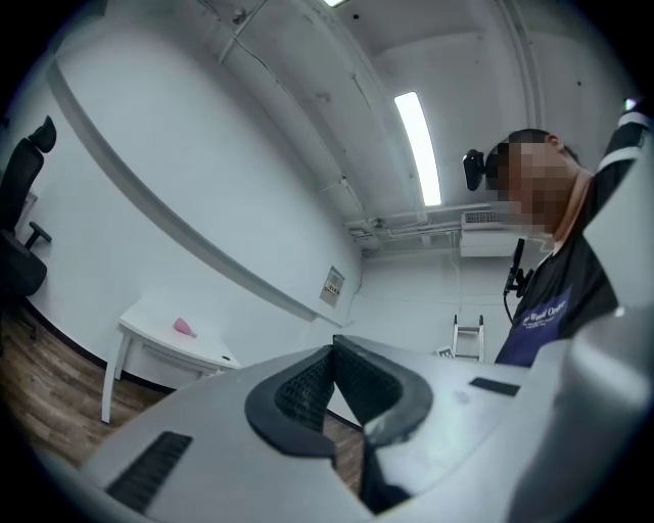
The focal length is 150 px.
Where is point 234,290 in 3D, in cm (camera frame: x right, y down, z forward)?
(-98.0, 32.2, 142.6)

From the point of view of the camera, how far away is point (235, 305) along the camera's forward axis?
1.421 m

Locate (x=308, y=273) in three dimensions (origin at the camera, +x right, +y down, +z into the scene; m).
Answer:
(-0.290, 0.185, 2.036)

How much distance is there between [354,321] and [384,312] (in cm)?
56.5

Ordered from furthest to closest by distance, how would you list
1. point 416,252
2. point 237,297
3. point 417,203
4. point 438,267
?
point 416,252 > point 438,267 > point 417,203 > point 237,297

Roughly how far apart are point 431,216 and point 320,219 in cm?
180.2

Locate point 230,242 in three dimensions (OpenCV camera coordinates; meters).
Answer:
(-0.909, -0.154, 1.267)

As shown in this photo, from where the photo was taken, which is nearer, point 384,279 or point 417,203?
point 417,203

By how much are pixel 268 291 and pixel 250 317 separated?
35.5cm

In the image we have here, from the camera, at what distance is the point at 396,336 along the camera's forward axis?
2.116m

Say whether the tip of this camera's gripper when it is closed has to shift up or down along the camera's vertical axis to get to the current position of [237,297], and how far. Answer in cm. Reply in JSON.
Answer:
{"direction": "down", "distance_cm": 34.7}

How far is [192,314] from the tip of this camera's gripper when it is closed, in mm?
1643

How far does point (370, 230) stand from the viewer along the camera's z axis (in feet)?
8.922

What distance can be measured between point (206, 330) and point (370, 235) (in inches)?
109.89

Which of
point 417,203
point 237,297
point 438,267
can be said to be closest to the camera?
point 237,297

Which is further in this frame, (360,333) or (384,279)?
(384,279)

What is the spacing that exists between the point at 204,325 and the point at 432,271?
3263 mm

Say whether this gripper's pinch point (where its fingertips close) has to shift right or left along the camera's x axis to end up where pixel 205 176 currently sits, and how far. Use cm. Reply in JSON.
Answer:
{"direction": "left", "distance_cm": 111.1}

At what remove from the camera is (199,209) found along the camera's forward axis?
1.044 metres

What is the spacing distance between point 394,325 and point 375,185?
2.211 meters

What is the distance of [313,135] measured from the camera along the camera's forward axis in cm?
164.2

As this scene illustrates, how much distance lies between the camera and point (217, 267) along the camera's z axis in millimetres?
1302

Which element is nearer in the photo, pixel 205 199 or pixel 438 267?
pixel 205 199

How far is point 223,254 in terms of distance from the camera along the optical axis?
135.2 cm

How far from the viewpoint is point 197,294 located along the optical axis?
1.138 metres

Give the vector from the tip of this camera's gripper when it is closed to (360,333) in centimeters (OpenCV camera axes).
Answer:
(50.1, 119.7, 232.0)

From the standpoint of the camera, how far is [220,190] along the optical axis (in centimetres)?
117.4
